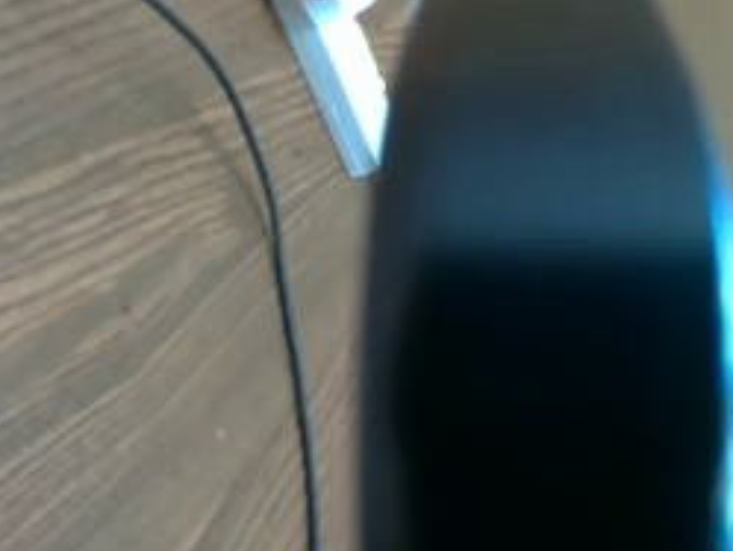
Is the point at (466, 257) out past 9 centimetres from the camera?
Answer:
no
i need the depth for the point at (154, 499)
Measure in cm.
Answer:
42.2
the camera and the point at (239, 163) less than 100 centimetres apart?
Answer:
yes
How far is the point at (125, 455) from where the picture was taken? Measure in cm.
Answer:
41.3
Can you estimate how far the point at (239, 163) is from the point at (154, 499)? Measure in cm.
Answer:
18.6
